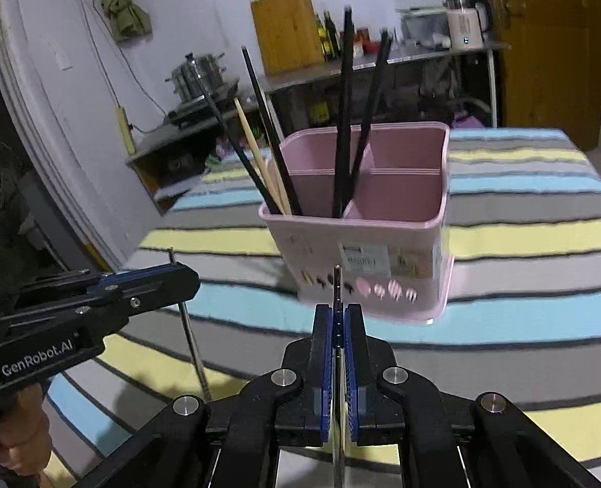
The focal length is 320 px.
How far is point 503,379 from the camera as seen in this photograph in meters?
0.18

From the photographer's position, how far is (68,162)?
1009 millimetres

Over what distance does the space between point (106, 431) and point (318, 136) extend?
39.0cm

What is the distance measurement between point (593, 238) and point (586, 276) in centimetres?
5.8

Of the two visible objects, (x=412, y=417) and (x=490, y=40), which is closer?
(x=412, y=417)

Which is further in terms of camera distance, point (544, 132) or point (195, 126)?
point (195, 126)

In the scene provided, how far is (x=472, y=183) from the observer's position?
1.174 feet

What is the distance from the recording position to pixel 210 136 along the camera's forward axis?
1.42 m

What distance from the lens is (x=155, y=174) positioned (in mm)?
1476

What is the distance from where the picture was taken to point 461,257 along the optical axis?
11.36 inches

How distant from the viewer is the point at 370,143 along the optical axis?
262mm

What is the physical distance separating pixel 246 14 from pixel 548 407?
5.948ft

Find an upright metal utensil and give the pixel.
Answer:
[337,455]

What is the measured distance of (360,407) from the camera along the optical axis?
0.226 feet

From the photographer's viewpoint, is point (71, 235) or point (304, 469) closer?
point (304, 469)

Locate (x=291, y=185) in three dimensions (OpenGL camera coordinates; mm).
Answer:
(-8, 51, -273)

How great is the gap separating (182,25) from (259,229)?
157.4 cm

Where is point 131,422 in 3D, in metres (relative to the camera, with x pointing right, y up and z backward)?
(-0.185, -0.188, -0.259)
